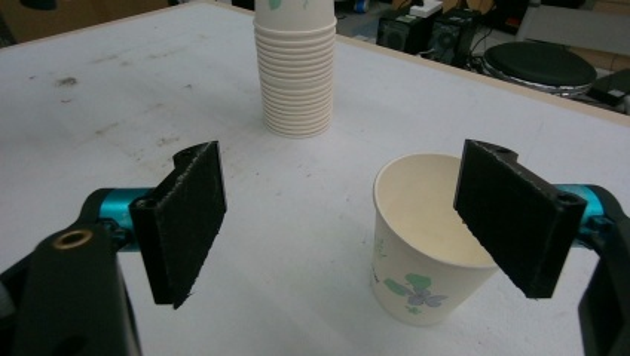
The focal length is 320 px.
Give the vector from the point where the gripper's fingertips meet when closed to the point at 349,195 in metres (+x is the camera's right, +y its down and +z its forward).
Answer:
(0.020, 0.008, 0.152)

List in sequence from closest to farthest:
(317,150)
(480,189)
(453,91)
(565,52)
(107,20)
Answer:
(480,189) < (317,150) < (453,91) < (565,52) < (107,20)

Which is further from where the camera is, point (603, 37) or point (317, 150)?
point (603, 37)

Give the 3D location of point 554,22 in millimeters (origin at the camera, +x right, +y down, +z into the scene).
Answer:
(1112, -717, 1484)

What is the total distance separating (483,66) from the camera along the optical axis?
1032 mm

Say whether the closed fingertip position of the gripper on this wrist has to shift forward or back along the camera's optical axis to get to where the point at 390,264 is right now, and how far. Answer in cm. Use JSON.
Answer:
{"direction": "forward", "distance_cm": 4.6}

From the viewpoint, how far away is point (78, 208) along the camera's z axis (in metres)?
0.251

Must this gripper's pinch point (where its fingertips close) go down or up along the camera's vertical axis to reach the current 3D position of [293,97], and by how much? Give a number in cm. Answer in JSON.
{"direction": "up", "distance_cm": 7.9}

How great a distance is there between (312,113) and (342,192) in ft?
0.285

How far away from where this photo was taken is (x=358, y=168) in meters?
0.289

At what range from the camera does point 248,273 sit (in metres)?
0.211

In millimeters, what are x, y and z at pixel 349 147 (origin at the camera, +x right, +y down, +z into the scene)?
(34, -29, 311)

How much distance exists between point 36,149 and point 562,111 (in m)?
0.550

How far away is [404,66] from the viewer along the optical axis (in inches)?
17.73

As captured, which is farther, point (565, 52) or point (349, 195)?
point (565, 52)

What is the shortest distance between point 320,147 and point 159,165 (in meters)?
0.147

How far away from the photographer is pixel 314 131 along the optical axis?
320 mm

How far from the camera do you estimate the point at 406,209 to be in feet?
0.646

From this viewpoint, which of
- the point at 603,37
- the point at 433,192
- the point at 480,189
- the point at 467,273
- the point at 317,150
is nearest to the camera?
the point at 480,189

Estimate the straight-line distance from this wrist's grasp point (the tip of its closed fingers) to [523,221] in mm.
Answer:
55

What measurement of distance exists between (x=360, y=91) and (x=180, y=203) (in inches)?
13.63

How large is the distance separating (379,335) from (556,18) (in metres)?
1.869

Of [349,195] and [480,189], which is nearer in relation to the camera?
[480,189]

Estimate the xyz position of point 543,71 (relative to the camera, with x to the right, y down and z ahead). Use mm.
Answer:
(666, -308, 934)

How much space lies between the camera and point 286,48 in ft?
0.861

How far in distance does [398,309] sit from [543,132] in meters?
0.270

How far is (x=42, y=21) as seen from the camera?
4.951 ft
